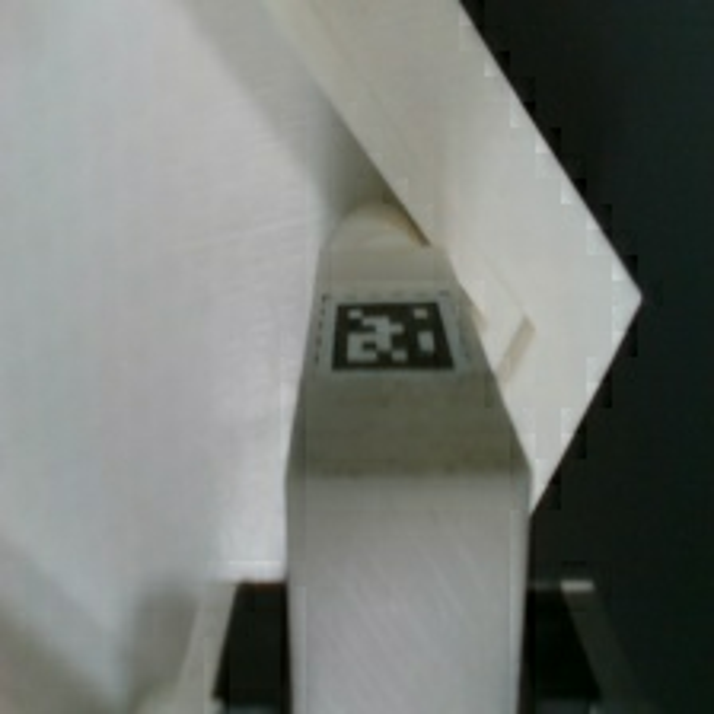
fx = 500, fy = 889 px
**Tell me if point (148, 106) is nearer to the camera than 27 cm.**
yes

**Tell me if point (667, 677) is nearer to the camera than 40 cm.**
yes

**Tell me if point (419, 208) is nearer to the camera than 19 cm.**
yes

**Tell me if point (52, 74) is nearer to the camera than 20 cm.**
yes

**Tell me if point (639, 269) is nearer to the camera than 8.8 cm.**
no

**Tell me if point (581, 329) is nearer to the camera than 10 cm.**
no

